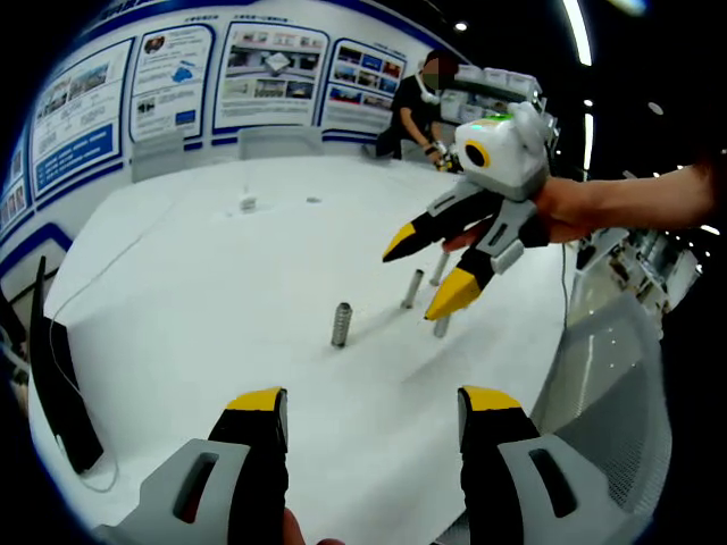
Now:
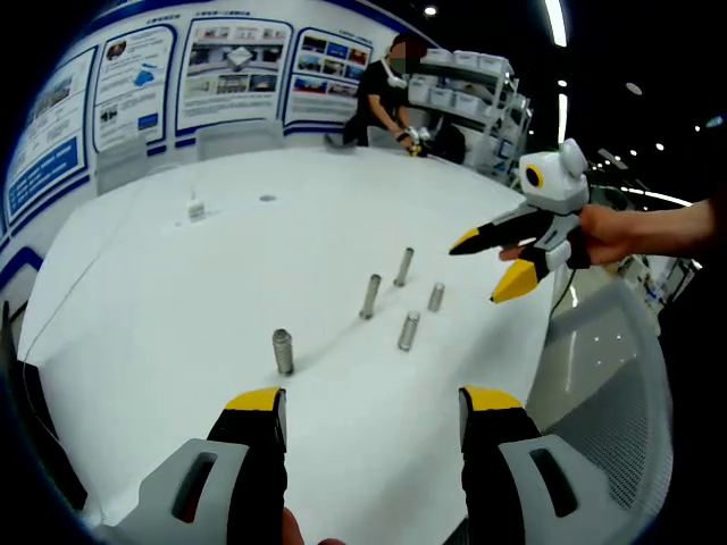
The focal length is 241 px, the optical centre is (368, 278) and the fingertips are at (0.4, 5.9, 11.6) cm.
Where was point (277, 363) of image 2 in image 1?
[333, 334]
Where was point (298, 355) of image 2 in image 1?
[350, 331]
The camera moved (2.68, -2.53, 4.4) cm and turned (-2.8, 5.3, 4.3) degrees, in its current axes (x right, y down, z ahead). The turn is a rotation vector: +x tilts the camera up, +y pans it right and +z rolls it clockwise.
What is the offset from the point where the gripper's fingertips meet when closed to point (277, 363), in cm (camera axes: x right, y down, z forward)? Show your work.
Match in image 1: (333, 334)
Lens distortion: too large to triangulate
Estimated depth ≈ 19.4 cm
Right of the camera ≈ -8.1 cm
Down from the camera ≈ 7.6 cm
Offset = (right, down, depth) - fingertips = (-8.1, 7.6, 19.4) - (0.4, 5.9, 11.6) = (-8.5, 1.7, 7.8) cm
Would closing now pinch that exact spot? no
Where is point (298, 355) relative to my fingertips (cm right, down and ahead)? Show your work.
Match in image 1: (350, 331)
Lens distortion: too large to triangulate
Estimated depth ≈ 22.3 cm
Right of the camera ≈ -6.9 cm
Down from the camera ≈ 7.7 cm
Offset = (right, down, depth) - fingertips = (-6.9, 7.7, 22.3) - (0.4, 5.9, 11.6) = (-7.3, 1.8, 10.7) cm
Would closing now pinch that exact spot? no
